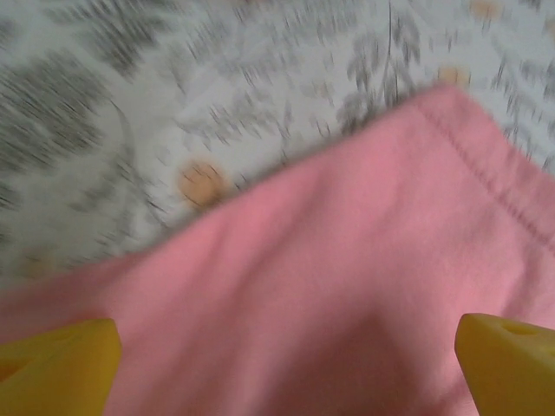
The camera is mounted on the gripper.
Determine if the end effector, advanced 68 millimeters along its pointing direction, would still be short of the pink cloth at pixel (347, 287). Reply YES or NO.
NO.
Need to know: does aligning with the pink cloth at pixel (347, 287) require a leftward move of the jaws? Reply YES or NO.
NO.
